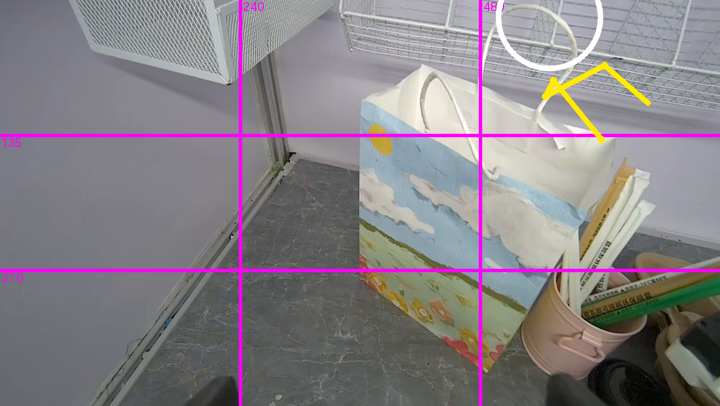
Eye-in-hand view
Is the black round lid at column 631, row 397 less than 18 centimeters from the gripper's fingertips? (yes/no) no
